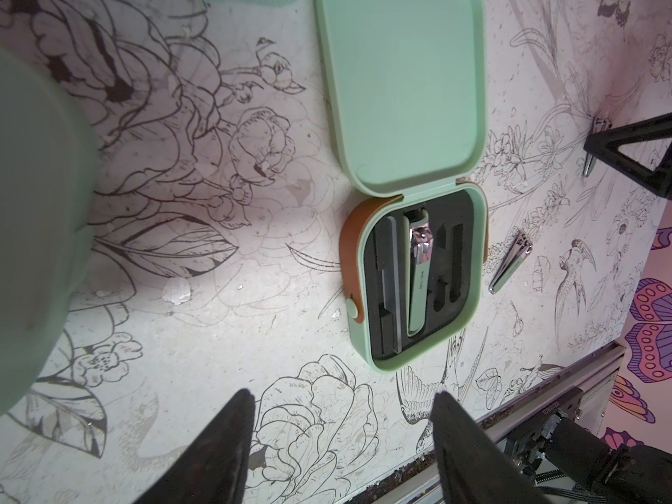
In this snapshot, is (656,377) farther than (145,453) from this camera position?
Yes

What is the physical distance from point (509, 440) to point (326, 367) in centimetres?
31.9

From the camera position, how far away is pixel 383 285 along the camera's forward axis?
0.17 metres

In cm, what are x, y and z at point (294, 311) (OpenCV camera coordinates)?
(-2.3, 3.1, 16.0)

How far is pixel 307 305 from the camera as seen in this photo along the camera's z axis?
0.536 ft

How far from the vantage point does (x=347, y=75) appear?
138mm

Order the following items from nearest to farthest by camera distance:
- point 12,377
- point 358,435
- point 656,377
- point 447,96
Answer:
1. point 12,377
2. point 447,96
3. point 358,435
4. point 656,377

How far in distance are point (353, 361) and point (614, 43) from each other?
1.151ft

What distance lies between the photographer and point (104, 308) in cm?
11.8

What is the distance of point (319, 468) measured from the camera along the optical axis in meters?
0.20

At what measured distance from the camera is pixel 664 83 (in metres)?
0.32

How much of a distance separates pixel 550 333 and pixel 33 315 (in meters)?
0.45

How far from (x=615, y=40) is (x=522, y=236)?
0.617 feet

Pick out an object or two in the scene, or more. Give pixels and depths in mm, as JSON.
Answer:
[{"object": "large clipper", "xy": [421, 271], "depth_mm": 178}, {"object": "open case", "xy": [405, 87], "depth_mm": 154}, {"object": "slim grey strip", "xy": [396, 283], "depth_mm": 172}]

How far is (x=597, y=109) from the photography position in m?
0.26

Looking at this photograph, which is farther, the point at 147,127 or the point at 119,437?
the point at 119,437

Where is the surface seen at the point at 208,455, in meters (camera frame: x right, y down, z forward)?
(-0.030, 0.045, 0.069)

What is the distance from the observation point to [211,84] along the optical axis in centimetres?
11.5
